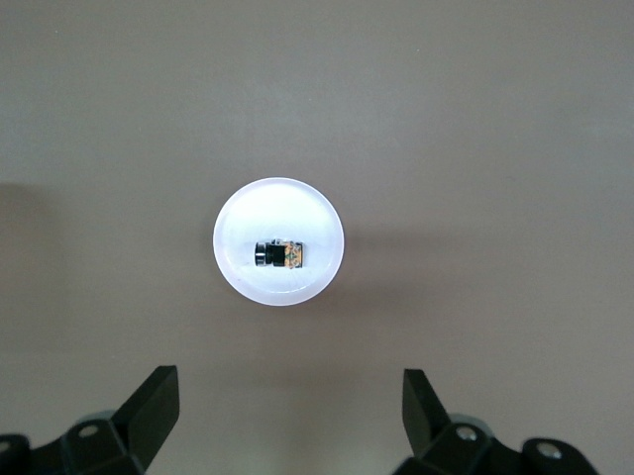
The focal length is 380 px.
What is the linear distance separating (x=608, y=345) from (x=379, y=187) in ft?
1.428

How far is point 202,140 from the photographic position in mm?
537

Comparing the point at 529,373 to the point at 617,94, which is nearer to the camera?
the point at 617,94

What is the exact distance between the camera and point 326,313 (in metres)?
0.580

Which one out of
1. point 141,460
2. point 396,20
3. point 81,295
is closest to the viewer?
point 141,460

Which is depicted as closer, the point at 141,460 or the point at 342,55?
the point at 141,460

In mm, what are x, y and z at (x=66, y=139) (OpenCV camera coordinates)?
(-356, -141, 535)

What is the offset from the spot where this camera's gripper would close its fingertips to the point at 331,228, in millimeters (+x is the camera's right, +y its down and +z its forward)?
(28, -76, 390)

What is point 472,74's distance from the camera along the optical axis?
0.523 m

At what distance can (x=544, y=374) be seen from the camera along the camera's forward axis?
0.594 meters

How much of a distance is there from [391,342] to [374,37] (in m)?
0.440

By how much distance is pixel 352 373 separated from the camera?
0.595 metres

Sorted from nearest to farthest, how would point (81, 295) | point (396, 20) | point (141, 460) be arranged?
point (141, 460) < point (396, 20) < point (81, 295)

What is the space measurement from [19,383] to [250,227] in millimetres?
446

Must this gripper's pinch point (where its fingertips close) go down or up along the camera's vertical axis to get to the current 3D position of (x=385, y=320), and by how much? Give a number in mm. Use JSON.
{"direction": "down", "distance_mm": 63}

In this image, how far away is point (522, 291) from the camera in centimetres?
57.5

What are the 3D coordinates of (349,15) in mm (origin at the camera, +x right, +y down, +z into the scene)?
(40, -300, 510)

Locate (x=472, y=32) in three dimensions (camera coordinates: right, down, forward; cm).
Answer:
(20.6, -28.0, 51.4)

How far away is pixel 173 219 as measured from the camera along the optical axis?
1.823 ft

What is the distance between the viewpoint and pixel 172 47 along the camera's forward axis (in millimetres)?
515

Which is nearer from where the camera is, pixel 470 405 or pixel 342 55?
pixel 342 55

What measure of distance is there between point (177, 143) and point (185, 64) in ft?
0.351

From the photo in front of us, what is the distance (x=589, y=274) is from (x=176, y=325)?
2.064ft

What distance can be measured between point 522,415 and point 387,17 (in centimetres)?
63.0

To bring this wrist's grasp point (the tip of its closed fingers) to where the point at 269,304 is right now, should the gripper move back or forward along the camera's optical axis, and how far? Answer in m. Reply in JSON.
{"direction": "forward", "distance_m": 0.394}

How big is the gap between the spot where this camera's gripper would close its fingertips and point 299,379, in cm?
46.2

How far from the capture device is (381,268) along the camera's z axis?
1.868 ft
